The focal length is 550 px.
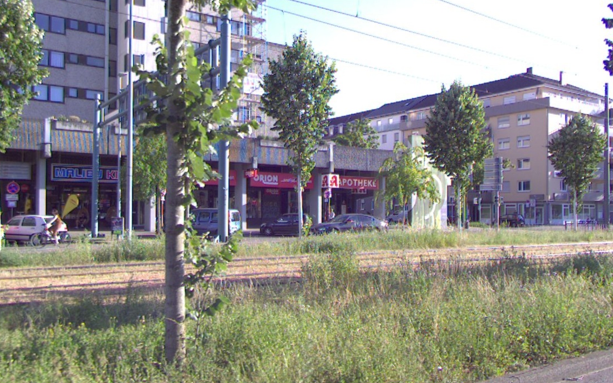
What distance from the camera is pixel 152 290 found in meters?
8.01

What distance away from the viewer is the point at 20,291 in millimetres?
7880

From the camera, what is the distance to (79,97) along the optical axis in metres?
45.3

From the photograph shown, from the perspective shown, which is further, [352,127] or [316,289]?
[352,127]

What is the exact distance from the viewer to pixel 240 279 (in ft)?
31.9

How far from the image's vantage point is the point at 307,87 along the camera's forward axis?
19.2 m

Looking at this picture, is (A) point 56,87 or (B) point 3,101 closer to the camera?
(B) point 3,101

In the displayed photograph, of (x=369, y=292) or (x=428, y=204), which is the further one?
(x=428, y=204)

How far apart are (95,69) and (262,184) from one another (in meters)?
17.2

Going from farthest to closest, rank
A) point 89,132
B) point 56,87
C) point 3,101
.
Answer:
point 56,87, point 89,132, point 3,101

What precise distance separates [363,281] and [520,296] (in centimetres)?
246

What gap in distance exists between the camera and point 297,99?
740 inches

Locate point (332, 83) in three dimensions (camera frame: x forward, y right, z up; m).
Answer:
(19.94, 0.91, 3.74)

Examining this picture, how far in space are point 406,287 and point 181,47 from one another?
5.70 metres

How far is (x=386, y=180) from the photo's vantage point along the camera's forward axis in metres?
42.7

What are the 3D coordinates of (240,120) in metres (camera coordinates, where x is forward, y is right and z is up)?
(4.61, -0.56, 0.57)

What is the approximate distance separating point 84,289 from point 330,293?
371cm

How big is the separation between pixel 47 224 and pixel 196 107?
973 inches

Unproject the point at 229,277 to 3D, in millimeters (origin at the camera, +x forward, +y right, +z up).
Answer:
(9937, -1405, -1507)

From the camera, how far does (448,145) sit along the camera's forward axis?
25821 mm

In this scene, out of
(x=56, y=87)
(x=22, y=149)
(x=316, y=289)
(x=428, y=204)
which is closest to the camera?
(x=316, y=289)

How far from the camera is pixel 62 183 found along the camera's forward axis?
38858 mm

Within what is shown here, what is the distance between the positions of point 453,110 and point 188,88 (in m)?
23.2
